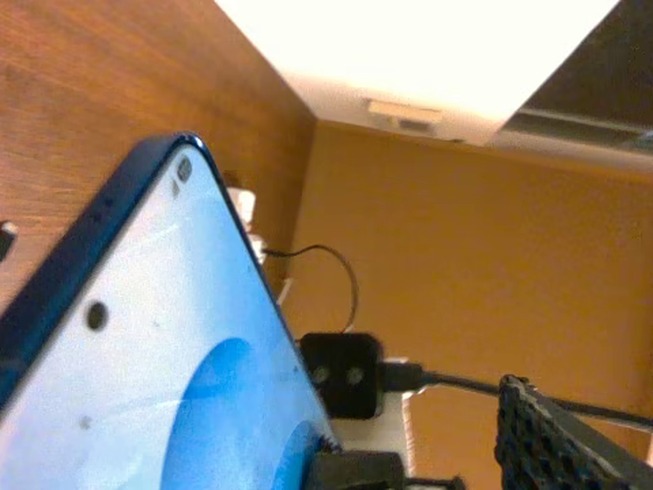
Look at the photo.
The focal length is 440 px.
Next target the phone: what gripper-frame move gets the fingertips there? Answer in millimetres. 28 millimeters to the left, 30 millimeters up and 27 millimeters back.
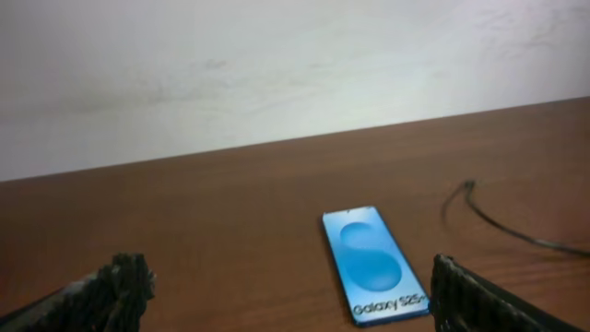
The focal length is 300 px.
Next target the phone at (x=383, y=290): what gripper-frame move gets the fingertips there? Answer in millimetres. 89 millimeters to the right, 169 millimeters down and 143 millimeters forward.
